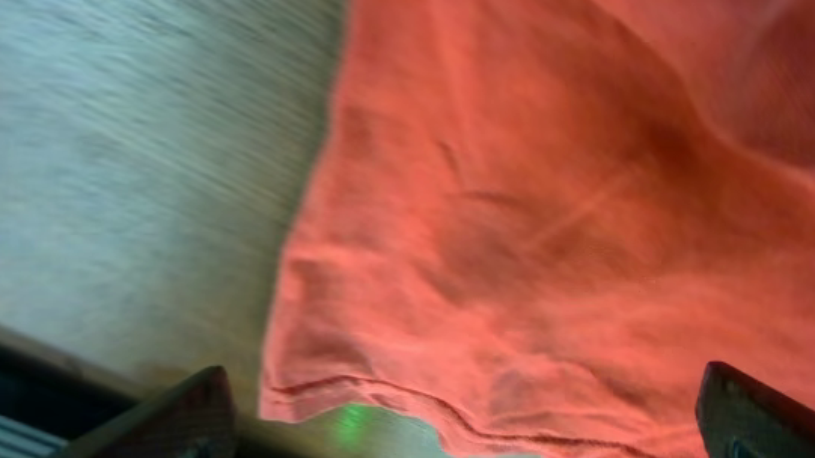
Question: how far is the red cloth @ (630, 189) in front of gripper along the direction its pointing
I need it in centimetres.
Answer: ~2.0 cm

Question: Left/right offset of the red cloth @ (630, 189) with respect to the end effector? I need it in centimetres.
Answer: right: 3.3 cm

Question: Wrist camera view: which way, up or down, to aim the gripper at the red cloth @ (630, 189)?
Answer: up

